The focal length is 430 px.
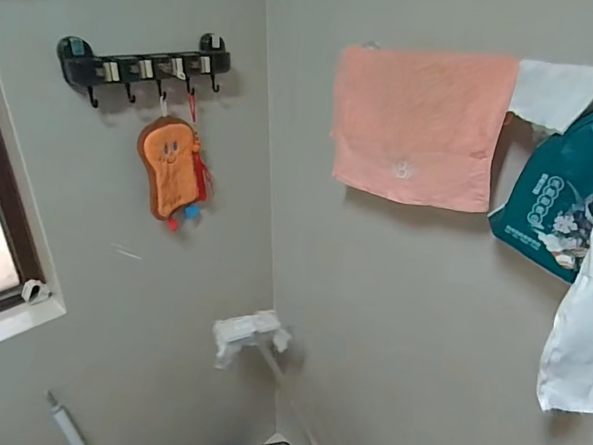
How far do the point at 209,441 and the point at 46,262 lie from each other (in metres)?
0.832

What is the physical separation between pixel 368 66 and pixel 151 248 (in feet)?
2.450

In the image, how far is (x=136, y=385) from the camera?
1255mm

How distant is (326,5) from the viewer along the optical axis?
1.005 m

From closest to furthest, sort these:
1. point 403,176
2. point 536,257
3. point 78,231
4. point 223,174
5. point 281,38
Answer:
point 536,257
point 403,176
point 78,231
point 281,38
point 223,174

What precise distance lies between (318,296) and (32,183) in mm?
798

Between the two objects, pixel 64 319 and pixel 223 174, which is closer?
pixel 64 319

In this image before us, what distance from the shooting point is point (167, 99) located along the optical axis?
3.062 feet

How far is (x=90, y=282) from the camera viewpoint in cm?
106.0

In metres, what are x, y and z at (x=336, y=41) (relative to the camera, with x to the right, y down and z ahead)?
(0.098, -0.441, 1.043)

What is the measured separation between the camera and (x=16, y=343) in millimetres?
961

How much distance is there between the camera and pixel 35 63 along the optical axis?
2.550 feet

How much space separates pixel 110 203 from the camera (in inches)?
39.94

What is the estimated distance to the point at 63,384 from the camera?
109.0 centimetres

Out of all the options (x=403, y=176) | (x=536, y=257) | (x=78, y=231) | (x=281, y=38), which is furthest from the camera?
(x=281, y=38)

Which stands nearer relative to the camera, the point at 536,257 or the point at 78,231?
the point at 536,257

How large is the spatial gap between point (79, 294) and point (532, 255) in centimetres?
98.7

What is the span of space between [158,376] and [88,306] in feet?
1.145

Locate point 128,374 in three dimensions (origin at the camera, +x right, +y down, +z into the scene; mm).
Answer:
(-485, 440, 1234)

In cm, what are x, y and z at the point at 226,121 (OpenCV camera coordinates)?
(-18.6, -26.8, 113.7)

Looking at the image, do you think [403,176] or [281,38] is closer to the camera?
[403,176]

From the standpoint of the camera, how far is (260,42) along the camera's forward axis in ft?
3.580

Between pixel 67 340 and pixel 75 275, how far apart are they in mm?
181
